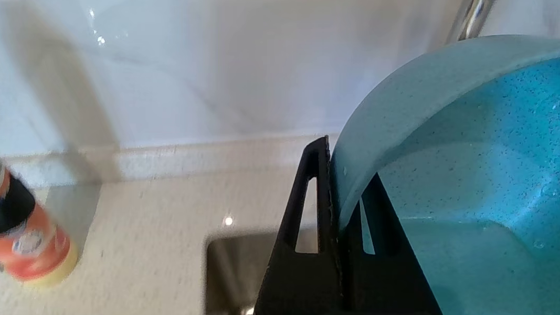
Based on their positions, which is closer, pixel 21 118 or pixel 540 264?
pixel 540 264

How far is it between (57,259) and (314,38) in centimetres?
33.3

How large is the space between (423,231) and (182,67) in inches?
11.57

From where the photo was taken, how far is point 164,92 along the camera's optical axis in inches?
14.78

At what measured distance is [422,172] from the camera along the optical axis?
5.91 inches

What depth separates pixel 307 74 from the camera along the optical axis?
383 mm

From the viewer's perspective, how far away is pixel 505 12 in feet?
1.189

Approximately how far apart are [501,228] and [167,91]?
13.17 inches

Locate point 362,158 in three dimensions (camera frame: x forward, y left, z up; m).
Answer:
(0.091, -0.023, 0.000)

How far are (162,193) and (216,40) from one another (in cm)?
20.4

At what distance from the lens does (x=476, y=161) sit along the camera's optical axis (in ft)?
0.479

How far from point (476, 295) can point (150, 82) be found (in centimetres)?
34.5

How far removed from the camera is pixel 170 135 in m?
0.416

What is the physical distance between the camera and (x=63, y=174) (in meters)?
0.424

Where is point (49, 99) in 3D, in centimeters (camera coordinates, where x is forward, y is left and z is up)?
(36.5, 24.0, 6.0)

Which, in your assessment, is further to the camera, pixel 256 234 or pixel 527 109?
pixel 256 234

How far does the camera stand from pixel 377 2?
33.7 cm

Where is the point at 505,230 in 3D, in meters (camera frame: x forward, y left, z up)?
(0.150, -0.105, -0.034)

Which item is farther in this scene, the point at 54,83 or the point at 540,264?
the point at 54,83

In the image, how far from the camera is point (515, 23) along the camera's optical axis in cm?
37.3

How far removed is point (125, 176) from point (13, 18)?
198 mm
